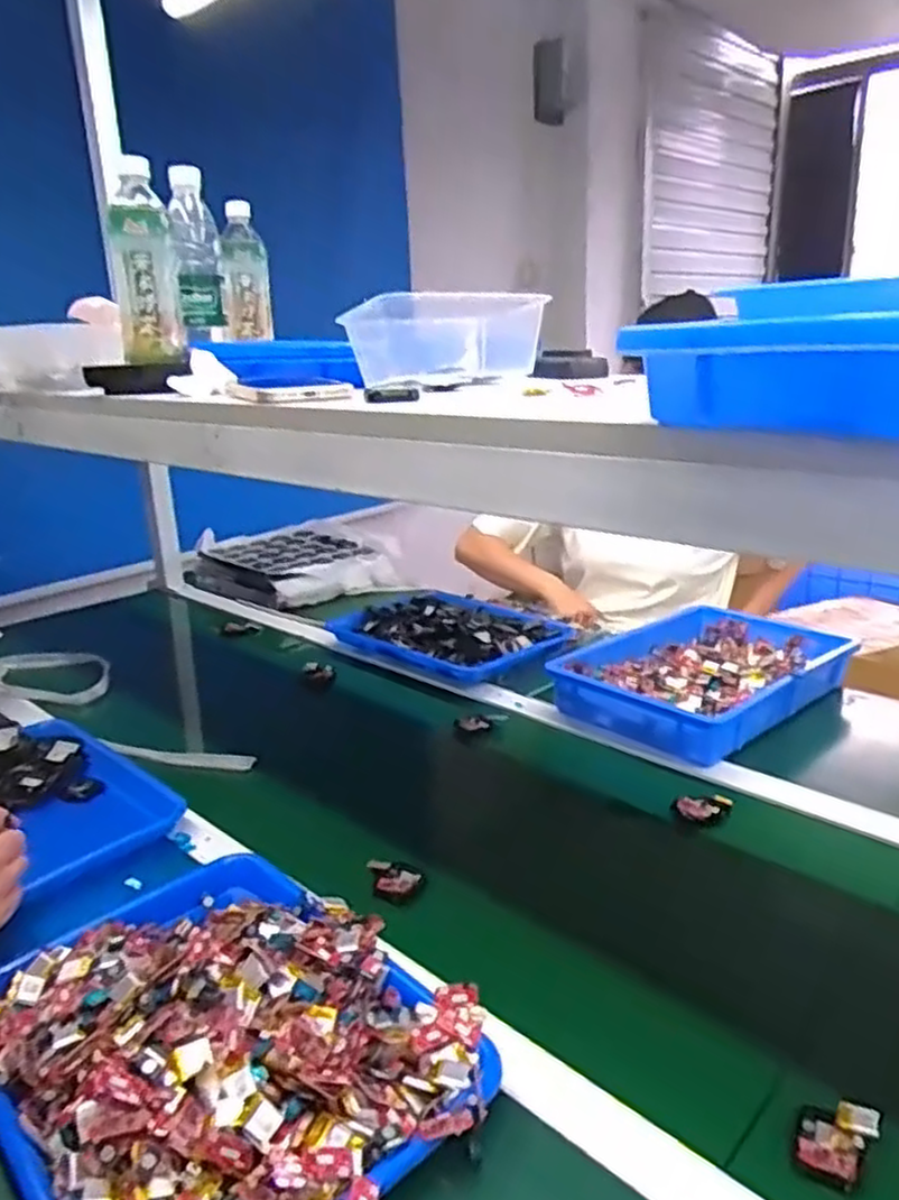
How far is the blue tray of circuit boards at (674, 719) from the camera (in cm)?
109.7
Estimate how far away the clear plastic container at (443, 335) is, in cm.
72.0
